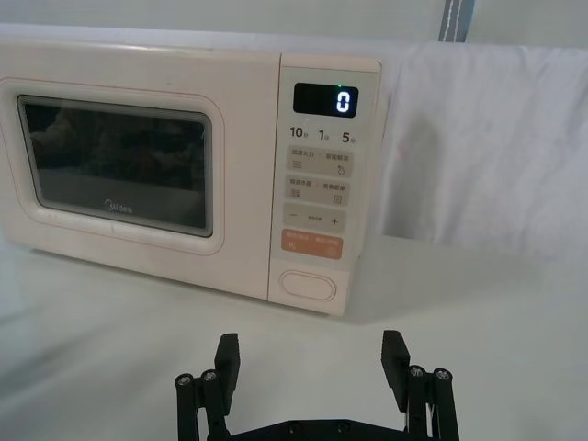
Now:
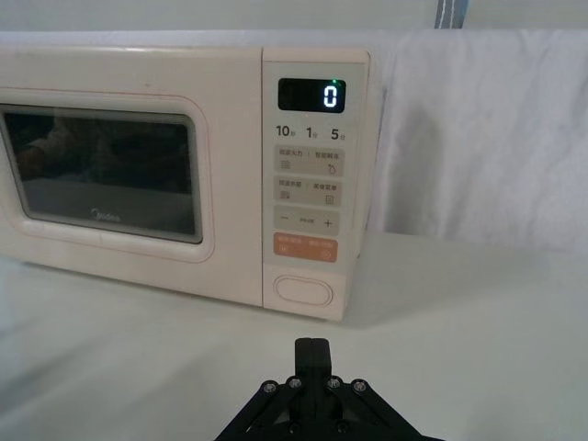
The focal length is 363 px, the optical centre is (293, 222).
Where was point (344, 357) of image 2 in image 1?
[344, 350]
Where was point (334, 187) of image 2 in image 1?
[343, 188]
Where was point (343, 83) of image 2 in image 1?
[355, 90]
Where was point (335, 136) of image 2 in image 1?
[346, 139]
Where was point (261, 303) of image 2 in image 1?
[266, 297]
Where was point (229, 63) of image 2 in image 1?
[248, 66]
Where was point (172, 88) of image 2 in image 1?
[192, 87]
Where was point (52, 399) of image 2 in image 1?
[67, 378]
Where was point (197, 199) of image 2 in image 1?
[209, 194]
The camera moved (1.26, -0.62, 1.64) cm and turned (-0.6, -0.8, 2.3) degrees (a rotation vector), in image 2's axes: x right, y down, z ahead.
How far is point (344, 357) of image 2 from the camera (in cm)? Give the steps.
Same point in image 1: (344, 350)
Lens distortion: small
Without the rotation = (344, 350) rotated by (0.6, 0.8, -2.3) degrees = (354, 344)
Parallax in y = 344 - 357 = -13 px
Pixels from centre = 344 - 222 = 122 px
Depth = (focal length * move down - pixels from centre * move ahead) / parallax = (363 * (-0.62) - 122 * 1.64) / (-13) = (-225.06 - 200.08) / (-13) = -425.14 / (-13) = 32.7 cm
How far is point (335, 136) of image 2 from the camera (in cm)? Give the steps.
Same point in image 1: (346, 139)
Lens distortion: small
Without the rotation = (346, 139) rotated by (0.6, 0.8, -2.3) degrees = (348, 133)
Parallax in x = 348 - 335 = 13 px
Pixels from centre = 348 - 293 = 55 px
Depth = (focal length * move right - pixels from centre * move ahead) / parallax = (363 * 1.26 - 55 * 1.64) / 13 = (457.38 - 90.2) / 13 = 367.18 / 13 = 28.2 cm
